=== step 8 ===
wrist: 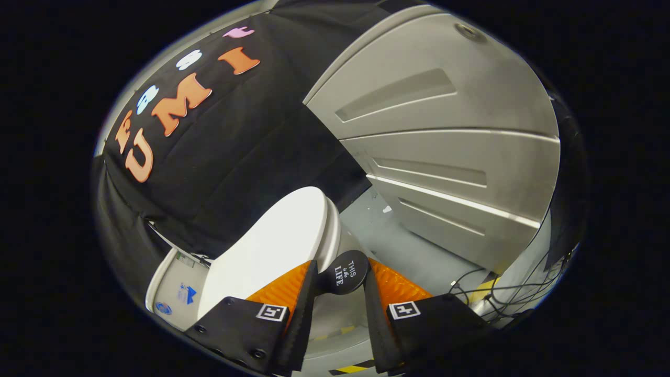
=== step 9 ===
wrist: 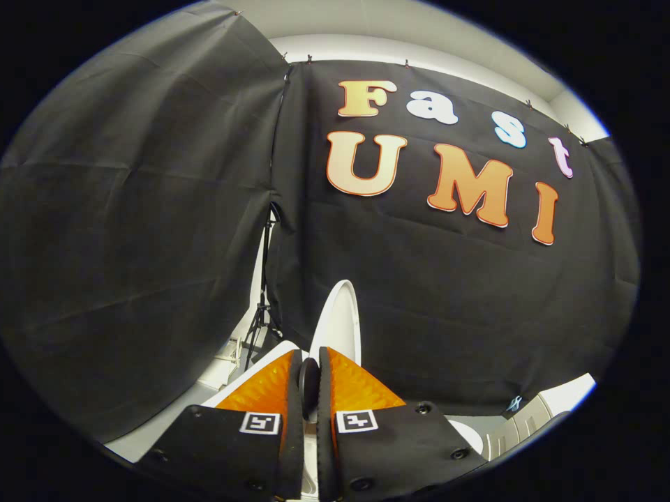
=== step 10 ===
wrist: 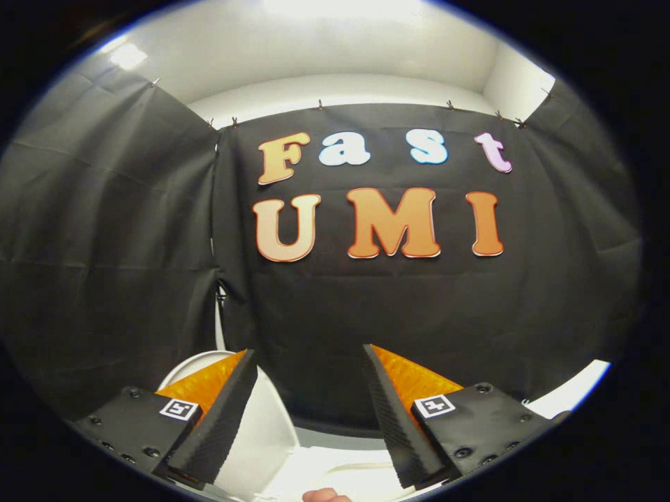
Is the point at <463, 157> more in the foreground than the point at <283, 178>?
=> Yes.
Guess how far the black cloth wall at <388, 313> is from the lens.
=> I'd say 86 cm.
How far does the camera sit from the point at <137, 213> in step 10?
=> Estimated at 64 cm.
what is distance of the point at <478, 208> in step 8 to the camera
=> I'd estimate 13 cm.
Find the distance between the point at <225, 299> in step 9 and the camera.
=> The depth is 98 cm.
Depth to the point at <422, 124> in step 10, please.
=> Looks like 86 cm.
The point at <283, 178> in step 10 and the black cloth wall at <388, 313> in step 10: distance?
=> It comes to 85 cm.
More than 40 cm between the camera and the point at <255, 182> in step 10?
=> Yes.
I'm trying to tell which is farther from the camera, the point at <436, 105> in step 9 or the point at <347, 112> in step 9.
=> The point at <347, 112> in step 9, I'd say.
